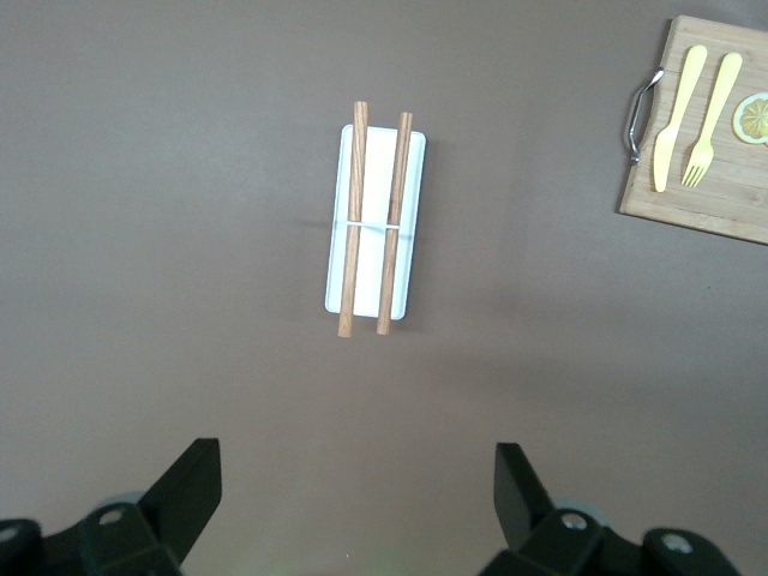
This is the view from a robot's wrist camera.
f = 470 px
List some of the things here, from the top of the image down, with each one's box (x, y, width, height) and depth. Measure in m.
wooden cutting board: [619, 16, 149, 229], 0.582 m
yellow knife: [653, 44, 54, 148], 0.555 m
yellow fork: [682, 53, 61, 134], 0.568 m
wooden stick: [338, 101, 30, 236], 0.460 m
white rectangular tray: [325, 125, 101, 195], 0.573 m

